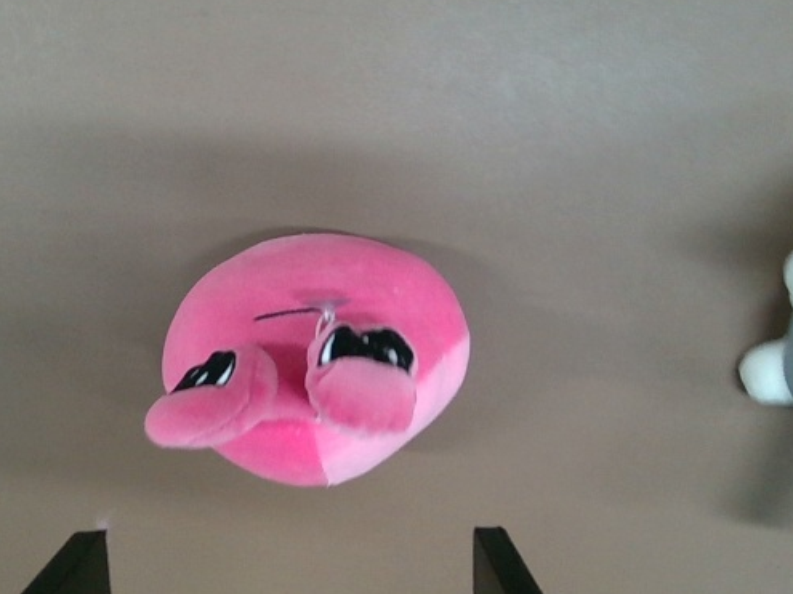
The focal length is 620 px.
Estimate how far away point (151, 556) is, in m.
0.532
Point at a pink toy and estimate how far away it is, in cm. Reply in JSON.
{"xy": [316, 351], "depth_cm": 27.7}
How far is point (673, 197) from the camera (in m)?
0.395
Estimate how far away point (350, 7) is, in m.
0.383
